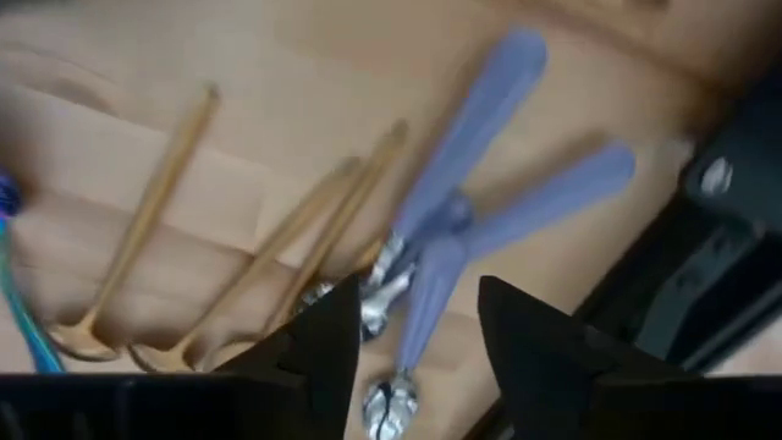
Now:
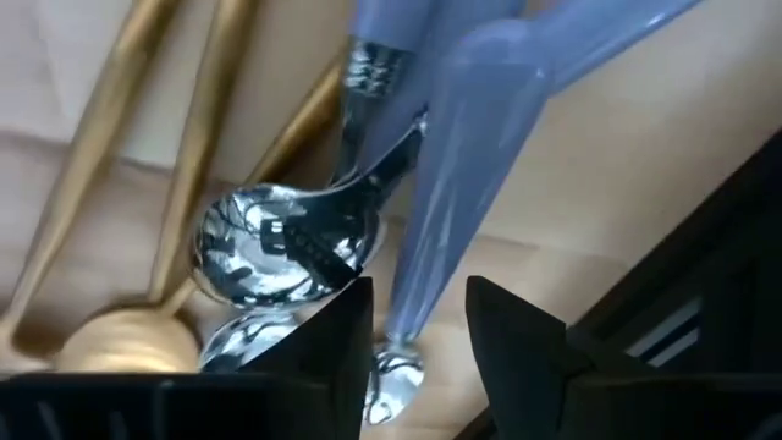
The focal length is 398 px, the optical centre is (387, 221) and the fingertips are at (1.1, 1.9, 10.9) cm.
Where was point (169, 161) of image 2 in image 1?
[297, 264]
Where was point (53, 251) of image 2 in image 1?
[220, 305]
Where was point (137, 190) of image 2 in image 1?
[276, 276]
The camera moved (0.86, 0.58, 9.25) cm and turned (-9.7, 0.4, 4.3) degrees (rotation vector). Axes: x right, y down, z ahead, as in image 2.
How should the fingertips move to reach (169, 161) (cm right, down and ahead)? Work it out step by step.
Match in image 1: (297, 264)
Lens distortion: small
Without the rotation = (297, 264) rotated by (9.7, -0.4, -4.3) degrees = (295, 203)
Shift in x = 295 − 169 = 126 px
Pixels from centre = 295 − 387 = -92 px
Depth = (focal length × move right − pixels from centre × move ahead) / shift = (398 × 0.86 − (-92) × 9.25) / 126 = (342.28 − (-851)) / 126 = 1193.28 / 126 = 9.5 cm
Right of the camera = (x − centre x) × depth / focal length = (169 − 387) × 9.5 / 398 = -5.2 cm
Down from the camera = (y − centre y) × depth / focal length = (161 − 221) × 9.5 / 398 = -1.4 cm
Offset = (right, down, depth) − fingertips = (-5.2, -1.4, 9.5) − (1.1, 1.9, 10.9) = (-6.3, -3.3, -1.4) cm
Between the fingers? no
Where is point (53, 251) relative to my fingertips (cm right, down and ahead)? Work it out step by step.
Match in image 1: (220, 305)
Lens distortion: small
Without the rotation = (220, 305) rotated by (9.7, -0.4, -4.3) degrees = (225, 249)
Shift in x = 225 − 53 = 172 px
Pixels from centre = 225 − 387 = -162 px
Depth = (focal length × move right − pixels from centre × move ahead) / shift = (398 × 0.86 − (-162) × 9.25) / 172 = (342.28 − (-1498.5)) / 172 = 1840.78 / 172 = 10.7 cm
Right of the camera = (x − centre x) × depth / focal length = (53 − 387) × 10.7 / 398 = -9.0 cm
Down from the camera = (y − centre y) × depth / focal length = (251 − 221) × 10.7 / 398 = 0.8 cm
Offset = (right, down, depth) − fingertips = (-9.0, 0.8, 10.7) − (1.1, 1.9, 10.9) = (-10.1, -1.1, -0.2) cm
Between the fingers? no
